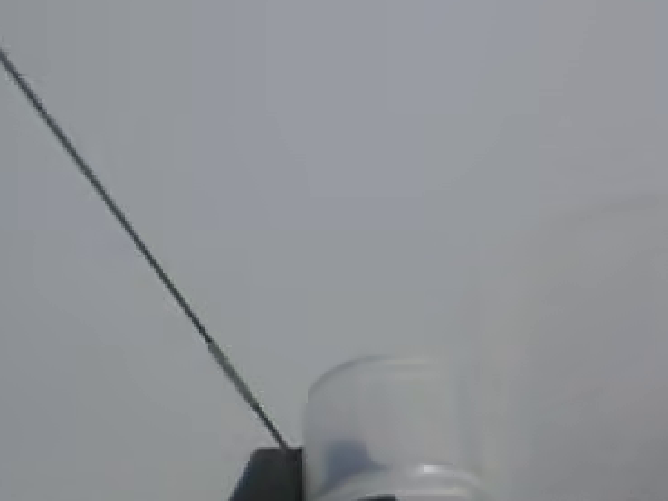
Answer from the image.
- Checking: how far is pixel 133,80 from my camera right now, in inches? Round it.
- 17in from the camera.
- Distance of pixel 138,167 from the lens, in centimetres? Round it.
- Somewhere near 43cm.
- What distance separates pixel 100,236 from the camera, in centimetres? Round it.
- About 43cm from the camera.
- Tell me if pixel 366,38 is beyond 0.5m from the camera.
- No.
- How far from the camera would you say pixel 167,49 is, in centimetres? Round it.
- Depth: 42cm.
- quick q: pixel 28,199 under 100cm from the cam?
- Yes.
